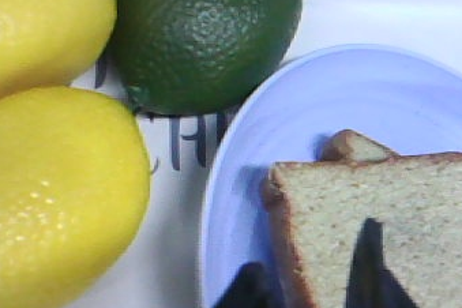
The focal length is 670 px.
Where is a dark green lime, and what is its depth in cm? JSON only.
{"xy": [205, 6], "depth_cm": 22.6}
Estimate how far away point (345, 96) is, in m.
0.32
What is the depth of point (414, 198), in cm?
25.4
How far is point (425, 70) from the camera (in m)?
0.34
